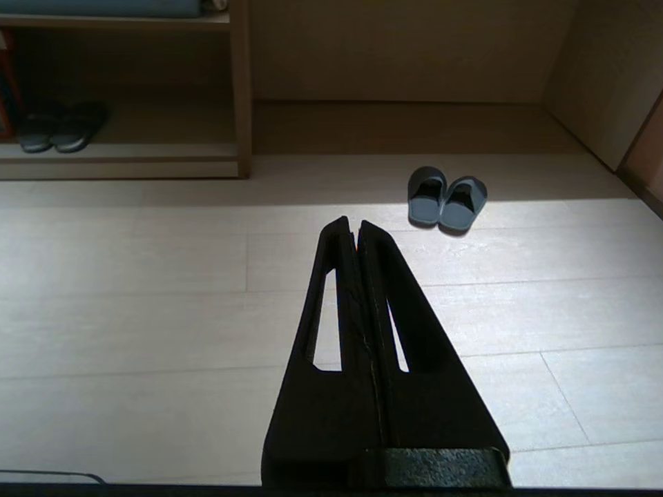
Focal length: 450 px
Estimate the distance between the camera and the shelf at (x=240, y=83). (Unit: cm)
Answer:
111.1 centimeters
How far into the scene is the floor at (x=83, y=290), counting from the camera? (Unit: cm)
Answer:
94.6 centimeters
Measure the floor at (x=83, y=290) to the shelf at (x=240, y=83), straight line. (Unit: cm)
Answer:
61.6 centimeters
